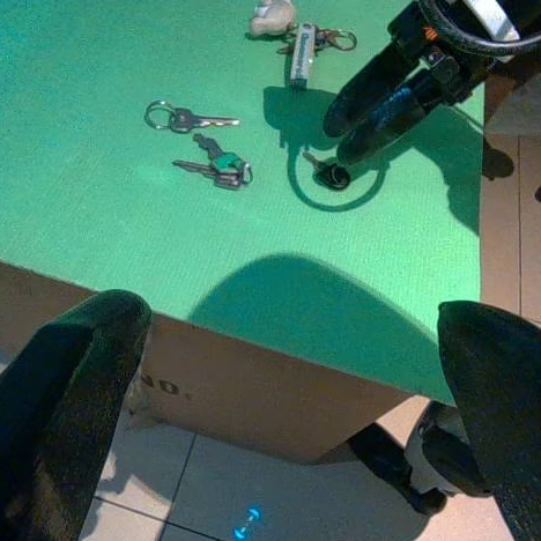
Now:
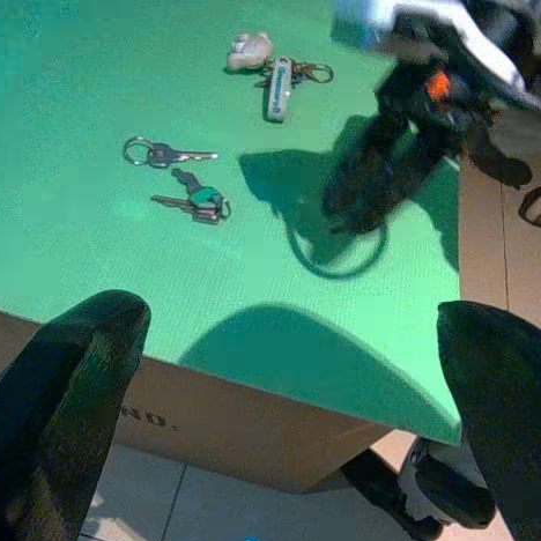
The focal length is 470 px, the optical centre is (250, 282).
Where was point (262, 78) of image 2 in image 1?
[285, 44]
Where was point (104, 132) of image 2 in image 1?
[126, 96]
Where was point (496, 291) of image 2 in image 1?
[510, 273]
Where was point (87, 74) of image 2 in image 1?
[108, 37]
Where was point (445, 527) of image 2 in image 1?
[449, 498]
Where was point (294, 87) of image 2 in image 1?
[317, 54]
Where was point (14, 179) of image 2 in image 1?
[37, 140]
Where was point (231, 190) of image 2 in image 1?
[253, 156]
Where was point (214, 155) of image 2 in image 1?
[235, 121]
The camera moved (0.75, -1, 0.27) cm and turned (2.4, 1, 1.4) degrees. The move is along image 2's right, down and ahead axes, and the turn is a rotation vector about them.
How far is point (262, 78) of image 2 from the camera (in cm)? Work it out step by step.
Same point in image 1: (285, 44)
Lens distortion: small
Corrected for the turn = (285, 44) rotated by (-2.4, -1, -1.4) degrees = (271, 68)
Shift in y = 68 - 78 = -10 px
Pixels from centre = 68 - 282 = -214 px
Depth = (focal length · move down - pixels from centre · move ahead) / shift = (470 · (-1) - (-214) · 0.27) / (-10) = (-470 - (-57.78)) / (-10) = -412.22 / (-10) = 41.2 cm
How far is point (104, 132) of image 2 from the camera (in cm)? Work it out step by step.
Same point in image 1: (126, 96)
Lens distortion: small
Corrected for the turn = (126, 96) rotated by (-2.4, -1, -1.4) degrees = (115, 121)
Shift in x = 115 - 104 = 11 px
Pixels from centre = 115 - 250 = -135 px
Depth = (focal length · move right - pixels from centre · move ahead) / shift = (470 · 0.75 - (-135) · 0.27) / 11 = (352.5 - (-36.45)) / 11 = 388.95 / 11 = 35.4 cm
